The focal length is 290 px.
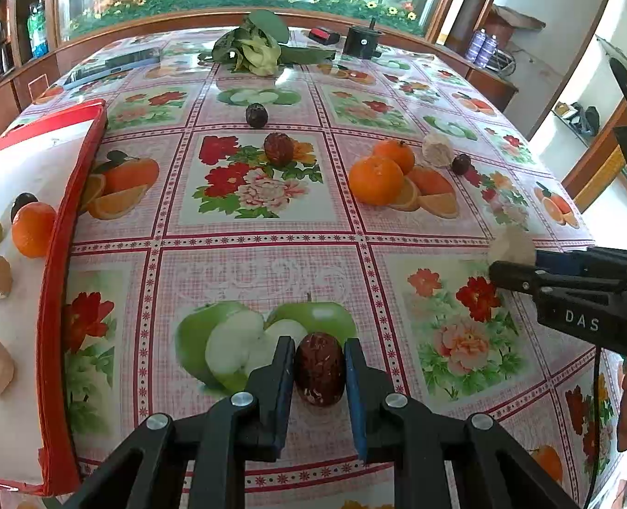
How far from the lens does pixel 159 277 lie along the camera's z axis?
134 millimetres

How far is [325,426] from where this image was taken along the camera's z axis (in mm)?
108

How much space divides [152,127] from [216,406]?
240mm

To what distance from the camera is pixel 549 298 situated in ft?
0.333

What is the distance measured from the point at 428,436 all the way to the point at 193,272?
5.10 inches

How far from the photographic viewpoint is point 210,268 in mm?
143

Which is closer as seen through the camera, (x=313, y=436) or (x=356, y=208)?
(x=313, y=436)

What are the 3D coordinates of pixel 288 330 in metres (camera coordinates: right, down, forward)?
(-0.012, 0.036, 0.132)

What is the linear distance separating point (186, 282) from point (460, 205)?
8.47 inches

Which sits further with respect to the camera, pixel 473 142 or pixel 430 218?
pixel 473 142

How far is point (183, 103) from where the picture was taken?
237 mm

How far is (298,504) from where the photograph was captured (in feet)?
0.275

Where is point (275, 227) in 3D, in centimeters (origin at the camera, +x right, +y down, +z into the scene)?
(-2.2, -1.6, 16.6)

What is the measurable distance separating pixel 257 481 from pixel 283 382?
0.054 metres

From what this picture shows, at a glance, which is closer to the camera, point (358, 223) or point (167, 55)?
point (358, 223)

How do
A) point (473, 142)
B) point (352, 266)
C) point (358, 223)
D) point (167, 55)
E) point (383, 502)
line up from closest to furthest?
point (383, 502) → point (352, 266) → point (358, 223) → point (473, 142) → point (167, 55)

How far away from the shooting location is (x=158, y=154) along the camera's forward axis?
7.43 inches

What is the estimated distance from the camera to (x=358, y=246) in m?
0.169

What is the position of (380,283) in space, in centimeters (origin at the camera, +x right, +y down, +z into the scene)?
(3.8, 1.6, 15.7)

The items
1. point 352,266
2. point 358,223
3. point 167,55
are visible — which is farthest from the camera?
point 167,55

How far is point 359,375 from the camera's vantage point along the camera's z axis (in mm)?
87

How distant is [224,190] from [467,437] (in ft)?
0.587

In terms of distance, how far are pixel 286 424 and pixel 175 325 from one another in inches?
3.01
